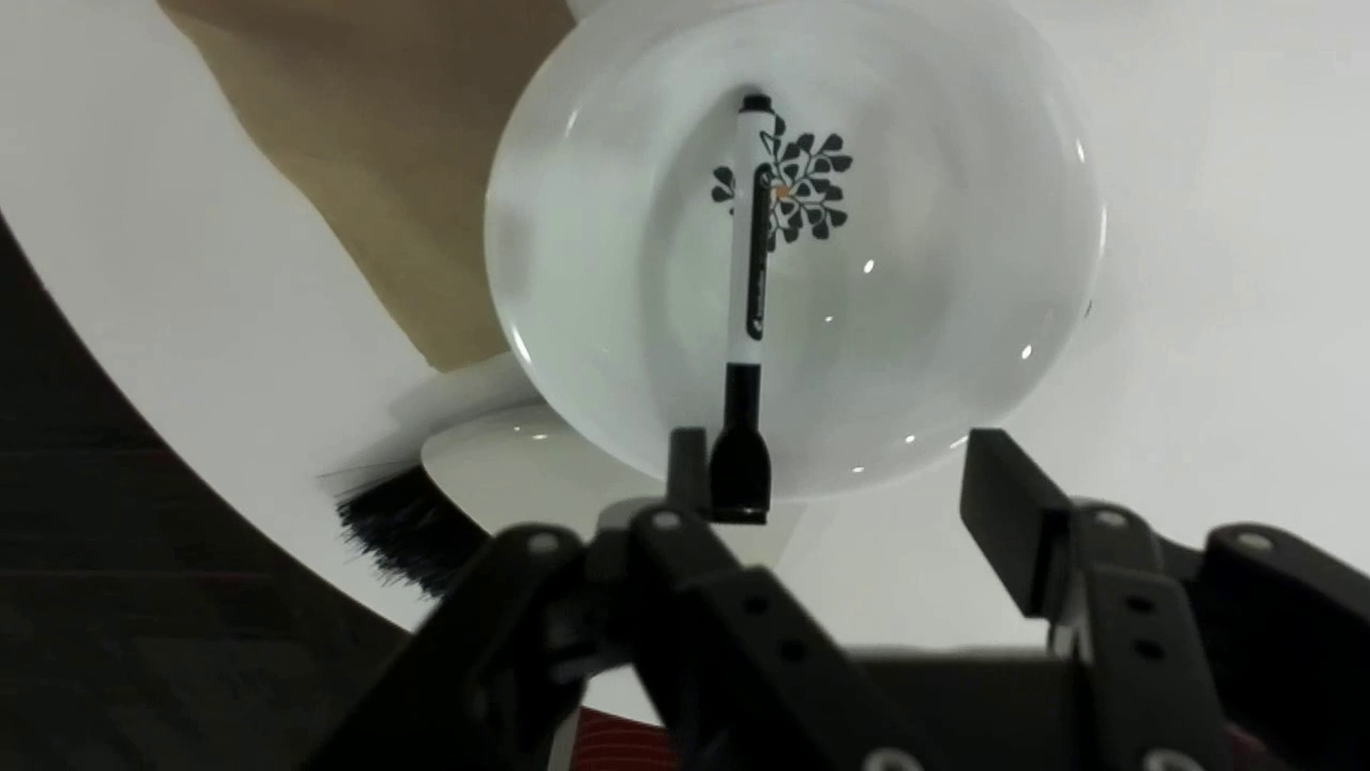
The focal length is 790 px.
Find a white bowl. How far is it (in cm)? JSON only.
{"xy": [925, 303], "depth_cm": 23.7}
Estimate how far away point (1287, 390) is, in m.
0.269
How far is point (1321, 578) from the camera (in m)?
0.107
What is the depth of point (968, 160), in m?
0.218
